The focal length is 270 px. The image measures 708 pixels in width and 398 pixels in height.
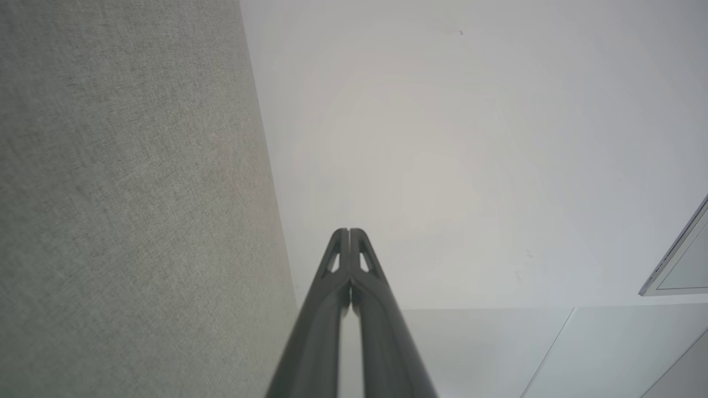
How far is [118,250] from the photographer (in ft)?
0.488

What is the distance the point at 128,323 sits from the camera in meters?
0.155

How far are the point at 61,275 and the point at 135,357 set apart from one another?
0.071m

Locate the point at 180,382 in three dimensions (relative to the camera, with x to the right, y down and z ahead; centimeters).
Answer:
(-13.1, 12.8, 19.5)

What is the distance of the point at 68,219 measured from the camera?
0.403ft

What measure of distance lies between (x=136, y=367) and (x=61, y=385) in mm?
45

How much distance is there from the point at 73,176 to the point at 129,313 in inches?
3.30

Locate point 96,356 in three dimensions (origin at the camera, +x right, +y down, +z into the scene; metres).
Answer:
(-0.138, 0.078, 0.135)

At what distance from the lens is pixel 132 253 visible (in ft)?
0.518

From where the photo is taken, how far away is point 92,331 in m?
0.134

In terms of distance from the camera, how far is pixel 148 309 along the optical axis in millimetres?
169

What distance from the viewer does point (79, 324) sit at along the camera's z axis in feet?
0.418

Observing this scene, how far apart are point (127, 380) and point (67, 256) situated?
0.085 m

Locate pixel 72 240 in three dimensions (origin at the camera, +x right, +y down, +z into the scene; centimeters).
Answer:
(-13.8, 1.4, 12.5)

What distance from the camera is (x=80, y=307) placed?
0.128 metres

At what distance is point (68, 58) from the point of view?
12.1 centimetres
